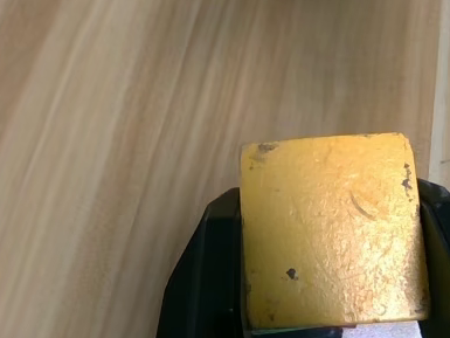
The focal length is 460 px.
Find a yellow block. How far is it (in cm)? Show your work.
Position in the image: (332, 227)
Endpoints: (325, 138), (340, 325)
Span in the image = √((340 - 325)² + (325 - 138)²) = 188 px
True span ≈ 4.4 cm
Distance = focal length × true span / span in the image = 460 × 4.4 / 188 = 10.8 cm
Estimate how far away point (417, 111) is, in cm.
24.1
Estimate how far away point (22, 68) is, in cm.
24.3
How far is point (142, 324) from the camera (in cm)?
20.7
